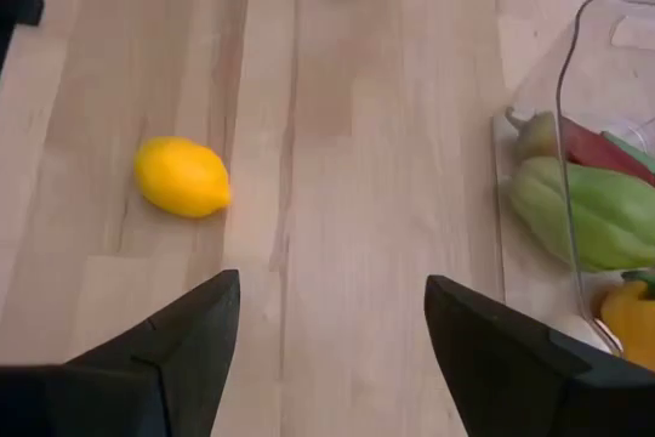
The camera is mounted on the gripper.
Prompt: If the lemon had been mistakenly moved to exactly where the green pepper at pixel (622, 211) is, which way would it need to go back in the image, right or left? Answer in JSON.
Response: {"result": "left"}

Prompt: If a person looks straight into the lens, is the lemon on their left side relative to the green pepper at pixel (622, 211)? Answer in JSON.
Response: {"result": "no"}

